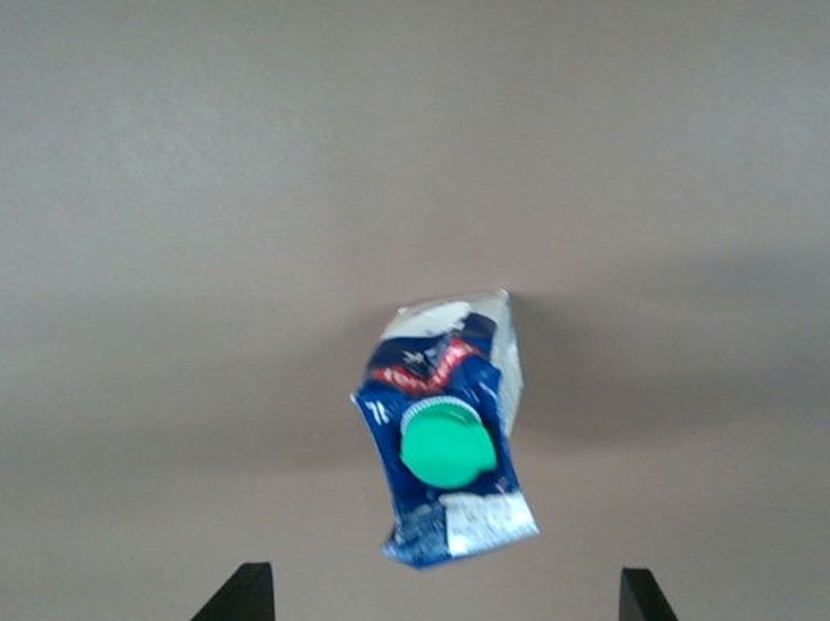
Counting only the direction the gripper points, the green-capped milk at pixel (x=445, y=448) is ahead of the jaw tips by 2.3 in.
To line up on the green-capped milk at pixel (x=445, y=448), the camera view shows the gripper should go up.
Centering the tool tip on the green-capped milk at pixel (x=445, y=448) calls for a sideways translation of 0.2 in left.
